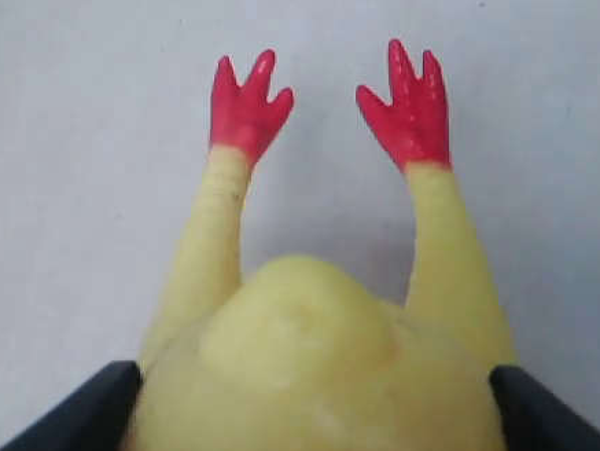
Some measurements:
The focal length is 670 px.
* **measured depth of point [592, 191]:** 245 mm
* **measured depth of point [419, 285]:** 167 mm
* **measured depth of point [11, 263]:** 273 mm
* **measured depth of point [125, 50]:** 343 mm
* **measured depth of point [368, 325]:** 105 mm
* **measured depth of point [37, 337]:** 249 mm
